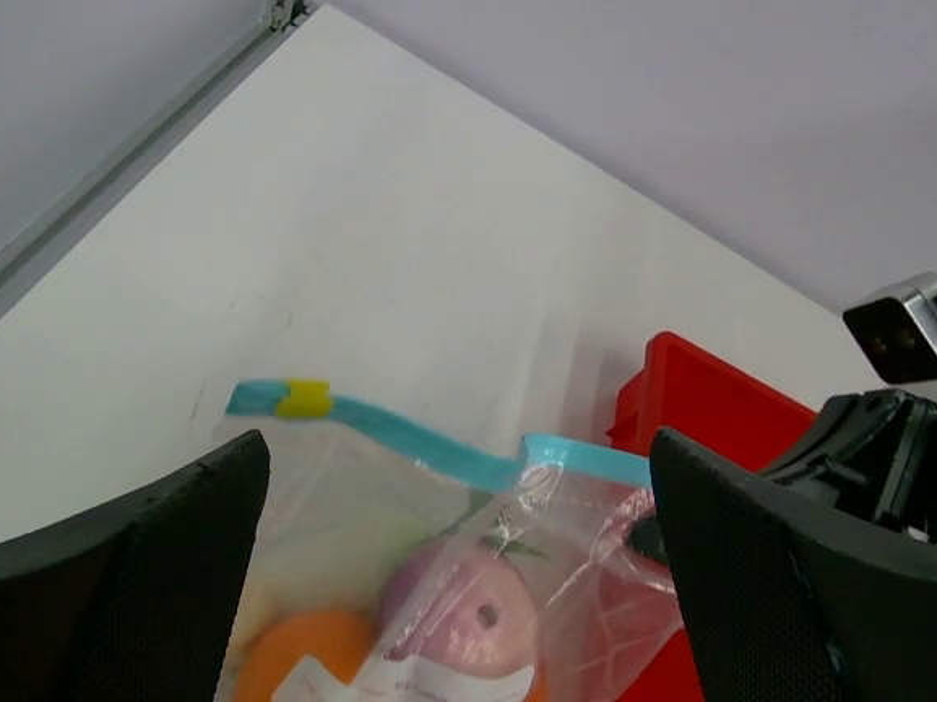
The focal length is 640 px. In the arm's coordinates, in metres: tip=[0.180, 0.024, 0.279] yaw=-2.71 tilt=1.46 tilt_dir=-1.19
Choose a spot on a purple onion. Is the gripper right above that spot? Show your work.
Purple onion: pixel (468, 616)
Going straight down, the gripper lands at: (277, 635)
Offset right in the picture ≈ 0.059 m
Offset up in the picture ≈ -0.011 m, ignoring height (the point only appears above the landing spot because of the viewpoint)
Picture right, in the arm's axes = (cos(yaw), sin(yaw)) = (cos(-2.71), sin(-2.71)) = (-0.908, -0.418)
Picture up, in the arm's axes = (-sin(yaw), cos(yaw)) = (0.418, -0.908)
Move = offset right × picture right + offset up × picture up = 0.059 × (-0.908, -0.418) + (-0.011) × (0.418, -0.908) = (-0.058, -0.015) m
New position = tip + move = (0.180, 0.024) + (-0.058, -0.015) = (0.122, 0.009) m
Distance to move = √((-0.058)² + (-0.015)²) = 0.060 m
Lined up (within 0.02 m)? 0.060 ≥ 0.02, so no
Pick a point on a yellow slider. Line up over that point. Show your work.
Yellow slider: pixel (306, 400)
Going straight down, the gripper lands at: (277, 635)
Offset right in the picture ≈ -0.004 m
Offset up in the picture ≈ 0.147 m
Picture right, in the arm's axes = (cos(yaw), sin(yaw)) = (cos(-2.71), sin(-2.71)) = (-0.908, -0.418)
Picture up, in the arm's axes = (-sin(yaw), cos(yaw)) = (0.418, -0.908)
Move = offset right × picture right + offset up × picture up = -0.004 × (-0.908, -0.418) + 0.147 × (0.418, -0.908) = (0.065, -0.132) m
New position = tip + move = (0.180, 0.024) + (0.065, -0.132) = (0.245, -0.108) m
Distance to move = √(0.065² + (-0.132)²) = 0.147 m
Lined up before the move (within 0.02 m)? 0.147 ≥ 0.02, so no
